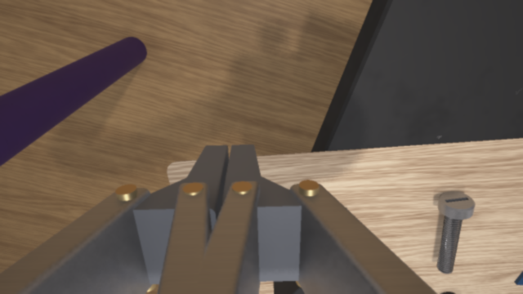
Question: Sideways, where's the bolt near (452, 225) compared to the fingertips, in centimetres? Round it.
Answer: Probably 15 centimetres to the right.

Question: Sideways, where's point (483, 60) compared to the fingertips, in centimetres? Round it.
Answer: Probably 15 centimetres to the right.

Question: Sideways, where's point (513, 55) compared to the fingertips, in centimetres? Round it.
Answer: Probably 16 centimetres to the right.

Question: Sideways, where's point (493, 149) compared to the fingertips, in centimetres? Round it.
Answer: Probably 17 centimetres to the right.

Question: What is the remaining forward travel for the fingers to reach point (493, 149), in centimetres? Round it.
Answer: 11 centimetres or so.

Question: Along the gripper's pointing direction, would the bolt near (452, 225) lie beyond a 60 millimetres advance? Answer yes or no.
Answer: yes

